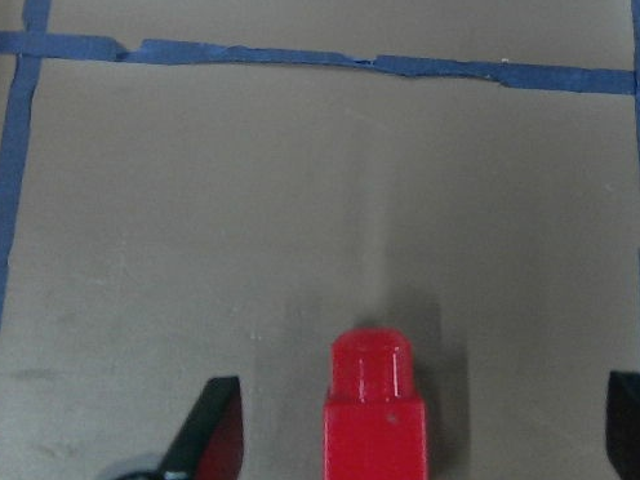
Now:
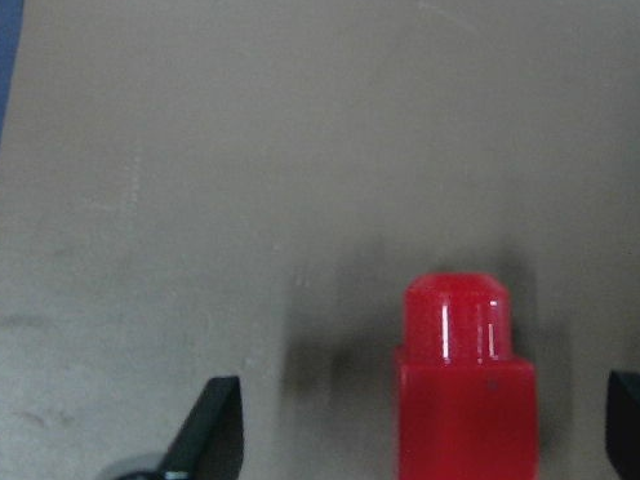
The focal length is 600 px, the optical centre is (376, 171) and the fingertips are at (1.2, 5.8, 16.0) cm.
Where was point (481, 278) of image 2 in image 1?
[390, 334]
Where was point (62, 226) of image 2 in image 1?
[65, 297]
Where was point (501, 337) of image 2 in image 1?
[403, 380]
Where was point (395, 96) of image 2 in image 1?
[327, 186]
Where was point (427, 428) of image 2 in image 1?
[347, 452]
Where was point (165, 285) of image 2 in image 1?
[148, 342]
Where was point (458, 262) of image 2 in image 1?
[378, 316]
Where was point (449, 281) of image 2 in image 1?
[365, 338]
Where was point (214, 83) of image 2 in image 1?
[183, 179]
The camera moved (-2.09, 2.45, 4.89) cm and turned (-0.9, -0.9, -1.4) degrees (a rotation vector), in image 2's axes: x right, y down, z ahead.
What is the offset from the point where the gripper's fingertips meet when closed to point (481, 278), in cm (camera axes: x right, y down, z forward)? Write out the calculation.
Match in image 1: (390, 334)
Lens distortion: small
Corrected for the turn = (390, 334) rotated by (0.9, 0.9, 1.4) degrees = (395, 324)
Shift in x = 395 - 481 = -86 px
Pixels from centre = 395 - 376 = 19 px
Depth = (focal length * move right - pixels from centre * move ahead) / shift = (600 * (-2.09) - 19 * 4.89) / (-86) = (-1254 - 92.91) / (-86) = -1346.91 / (-86) = 15.7 cm
Right of the camera = (x - centre x) * depth / focal length = (481 - 376) * 15.7 / 600 = 2.7 cm
Down from the camera = (y - centre y) * depth / focal length = (278 - 171) * 15.7 / 600 = 2.8 cm
Offset = (right, down, depth) - fingertips = (2.7, 2.8, 15.7) - (1.2, 5.8, 16.0) = (1.5, -3.0, -0.3) cm
Would the fingertips close on that exact spot? no
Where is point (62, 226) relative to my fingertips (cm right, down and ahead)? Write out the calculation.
Match in image 1: (65, 297)
Lens distortion: small
Corrected for the turn = (65, 297) rotated by (0.9, 0.9, 1.4) degrees = (75, 279)
Shift in y = 279 - 226 = 53 px
Pixels from centre = 279 - 171 = 108 px
Depth = (focal length * move down - pixels from centre * move ahead) / shift = (600 * 2.45 - 108 * 4.89) / 53 = (1470 - 528.12) / 53 = 941.88 / 53 = 17.8 cm
Right of the camera = (x - centre x) * depth / focal length = (62 - 376) * 17.8 / 600 = -9.3 cm
Down from the camera = (y - centre y) * depth / focal length = (226 - 171) * 17.8 / 600 = 1.6 cm
Offset = (right, down, depth) - fingertips = (-9.3, 1.6, 17.8) - (1.2, 5.8, 16.0) = (-10.5, -4.2, 1.8) cm
Would the fingertips close on that exact spot? no
